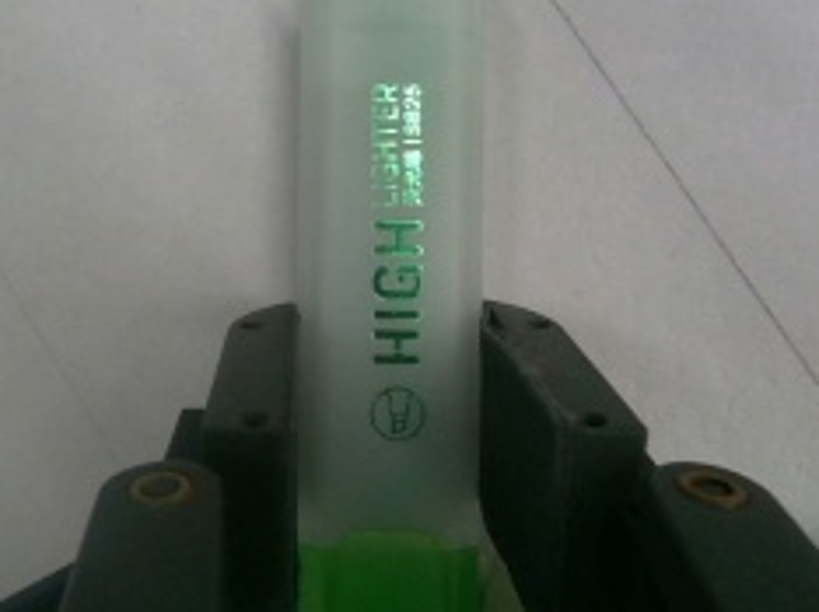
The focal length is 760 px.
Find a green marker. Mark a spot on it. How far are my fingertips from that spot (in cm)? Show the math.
Where the fingertips would meet: at (380, 368), depth ≈ 11.2 cm
Green marker: at (390, 33), depth ≈ 8.5 cm
Forward = object depth − fingertip depth = 8.5 − 11.2 = -2.7 cm
Right of the fingertips ≈ -0.1 cm
Down from the fingertips ≈ -3.9 cm
Total distance = √(forward² + right² + down²) = √((-2.7)² + (-0.1)² + (-3.9)²) = 4.7 cm
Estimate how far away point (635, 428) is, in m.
0.070
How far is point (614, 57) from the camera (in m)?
0.114
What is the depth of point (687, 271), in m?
0.113
